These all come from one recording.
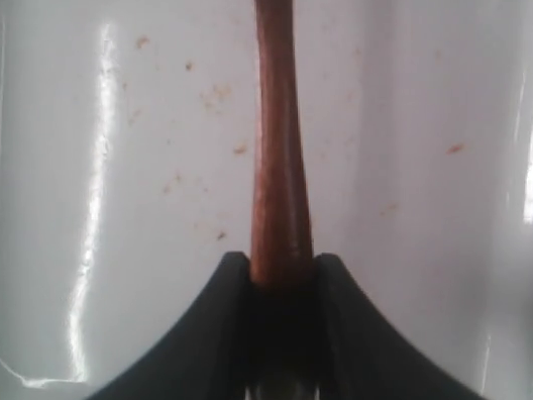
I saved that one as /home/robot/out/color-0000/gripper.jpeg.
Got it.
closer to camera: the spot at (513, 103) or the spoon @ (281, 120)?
the spoon @ (281, 120)
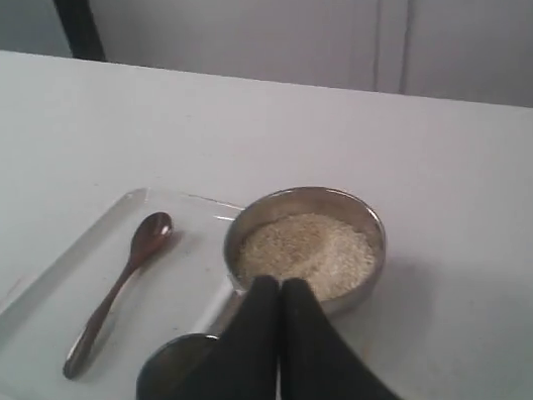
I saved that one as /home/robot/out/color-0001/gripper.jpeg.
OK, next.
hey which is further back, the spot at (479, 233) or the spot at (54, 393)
the spot at (479, 233)
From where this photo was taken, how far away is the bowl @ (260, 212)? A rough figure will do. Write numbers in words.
forty-six centimetres
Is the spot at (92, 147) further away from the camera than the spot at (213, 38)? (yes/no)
no
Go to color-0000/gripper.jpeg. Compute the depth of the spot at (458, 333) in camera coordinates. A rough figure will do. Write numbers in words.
fifteen centimetres
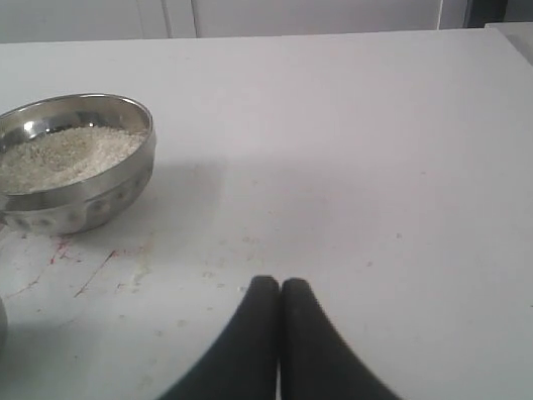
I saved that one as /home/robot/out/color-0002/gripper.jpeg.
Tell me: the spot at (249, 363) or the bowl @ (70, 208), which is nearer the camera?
the spot at (249, 363)
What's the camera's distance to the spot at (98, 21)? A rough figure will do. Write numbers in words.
ninety-eight centimetres
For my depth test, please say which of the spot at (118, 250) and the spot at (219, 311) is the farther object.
the spot at (118, 250)
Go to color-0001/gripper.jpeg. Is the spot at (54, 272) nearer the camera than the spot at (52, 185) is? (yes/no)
yes
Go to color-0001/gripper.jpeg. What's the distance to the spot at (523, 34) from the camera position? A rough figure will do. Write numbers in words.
eighty-seven centimetres
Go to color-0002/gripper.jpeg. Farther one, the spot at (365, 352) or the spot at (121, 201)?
the spot at (121, 201)
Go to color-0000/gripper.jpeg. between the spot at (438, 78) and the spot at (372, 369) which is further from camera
the spot at (438, 78)
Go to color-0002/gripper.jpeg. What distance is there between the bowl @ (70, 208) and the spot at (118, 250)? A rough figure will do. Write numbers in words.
six centimetres
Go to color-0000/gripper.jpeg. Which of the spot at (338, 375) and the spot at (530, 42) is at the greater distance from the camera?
the spot at (530, 42)
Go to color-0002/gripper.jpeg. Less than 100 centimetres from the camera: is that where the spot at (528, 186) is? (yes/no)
yes
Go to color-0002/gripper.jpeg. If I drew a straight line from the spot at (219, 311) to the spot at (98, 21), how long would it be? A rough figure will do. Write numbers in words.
eighty-two centimetres
